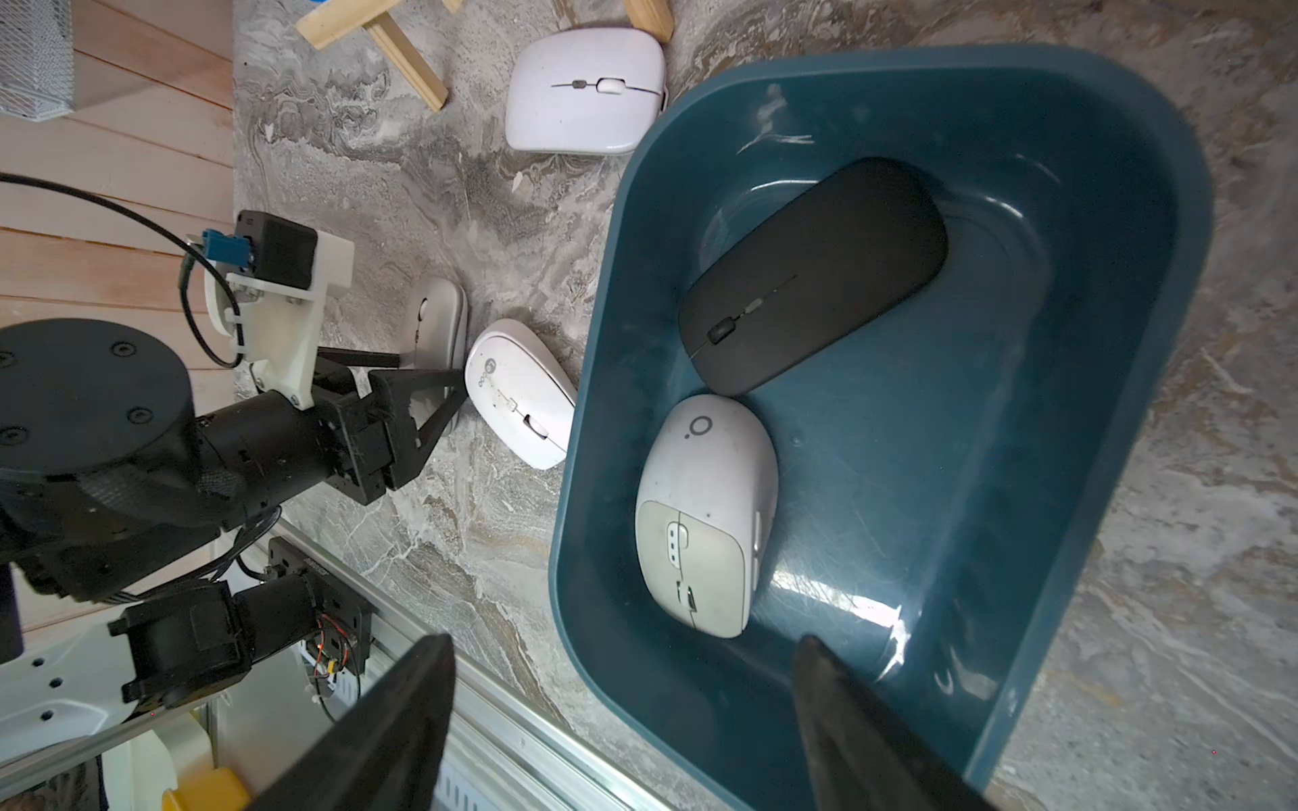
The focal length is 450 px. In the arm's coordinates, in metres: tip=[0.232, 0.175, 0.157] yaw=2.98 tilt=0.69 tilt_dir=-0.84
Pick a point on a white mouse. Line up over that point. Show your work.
White mouse: at (710, 480)
Spot straight below the gripper: (790, 499)
Gap right in the image ≈ -0.027 m
Gap up in the image ≈ 0.012 m
Image right, in the arm's axes = (cos(yaw), sin(yaw)) = (cos(2.98), sin(2.98)) = (-0.987, 0.161)
Image up, in the arm's axes = (-sin(yaw), cos(yaw)) = (-0.161, -0.987)
Move = gap right · image right + gap up · image up = -0.027 · (-0.987, 0.161) + 0.012 · (-0.161, -0.987) = (0.025, -0.016) m
Goal = tip + move = (0.232, 0.175) + (0.025, -0.016) = (0.257, 0.159) m
Length of the move = √(0.025² + (-0.016)²) = 0.030 m
Lined up before the move (within 0.02 m)? 0.030 ≥ 0.02, so no
